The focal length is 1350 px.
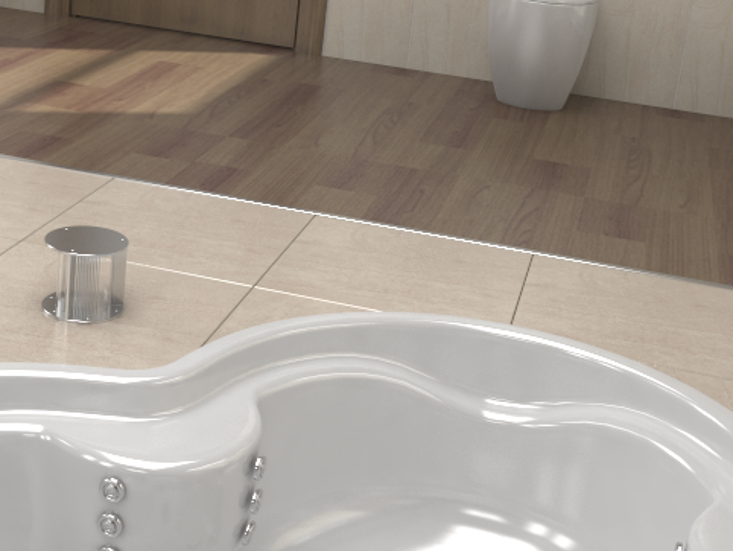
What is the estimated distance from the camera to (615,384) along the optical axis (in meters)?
2.47

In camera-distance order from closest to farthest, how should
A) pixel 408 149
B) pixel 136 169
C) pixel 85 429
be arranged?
1. pixel 85 429
2. pixel 136 169
3. pixel 408 149

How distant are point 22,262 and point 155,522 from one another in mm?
751

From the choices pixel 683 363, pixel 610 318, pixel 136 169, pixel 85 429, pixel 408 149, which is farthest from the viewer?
pixel 408 149

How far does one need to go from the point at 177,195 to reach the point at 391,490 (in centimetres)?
92

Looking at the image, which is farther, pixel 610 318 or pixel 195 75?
pixel 195 75

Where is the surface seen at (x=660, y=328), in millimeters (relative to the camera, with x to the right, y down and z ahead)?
(574, 100, 2694)

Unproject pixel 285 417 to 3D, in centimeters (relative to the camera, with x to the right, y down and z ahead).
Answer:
(-15, 25, 241)

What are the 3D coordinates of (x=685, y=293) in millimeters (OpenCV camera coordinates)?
(669, 34, 2895)

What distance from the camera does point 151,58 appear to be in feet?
14.4

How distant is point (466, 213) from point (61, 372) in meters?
1.33

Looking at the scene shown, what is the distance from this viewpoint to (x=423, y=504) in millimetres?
2596

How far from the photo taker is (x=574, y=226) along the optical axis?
3.24 metres

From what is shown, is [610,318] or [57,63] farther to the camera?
[57,63]

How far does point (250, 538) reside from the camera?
2.23m

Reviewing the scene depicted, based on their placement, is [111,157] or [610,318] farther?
[111,157]

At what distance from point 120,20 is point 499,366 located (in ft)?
9.20

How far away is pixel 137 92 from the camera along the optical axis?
3967mm

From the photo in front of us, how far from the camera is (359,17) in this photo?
4.66 m

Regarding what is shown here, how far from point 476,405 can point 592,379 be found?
22 cm

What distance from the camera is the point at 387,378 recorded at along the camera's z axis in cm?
251

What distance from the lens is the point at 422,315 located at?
255 cm

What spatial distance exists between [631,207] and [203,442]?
1.64 m
